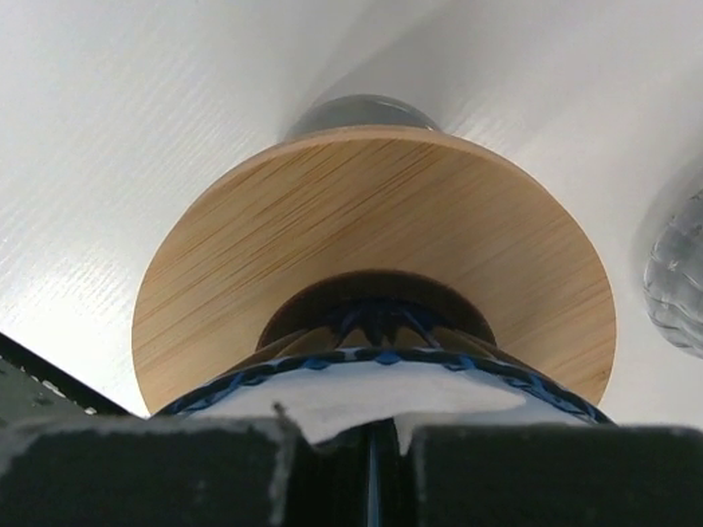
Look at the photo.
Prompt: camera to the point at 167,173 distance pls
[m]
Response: 0.255 m

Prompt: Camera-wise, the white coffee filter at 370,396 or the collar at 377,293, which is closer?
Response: the white coffee filter

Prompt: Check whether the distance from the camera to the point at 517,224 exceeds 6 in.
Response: no

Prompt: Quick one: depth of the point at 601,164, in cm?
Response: 24.8 cm

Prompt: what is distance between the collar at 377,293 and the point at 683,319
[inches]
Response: 8.0 in

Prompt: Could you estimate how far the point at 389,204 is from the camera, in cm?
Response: 10.8 cm

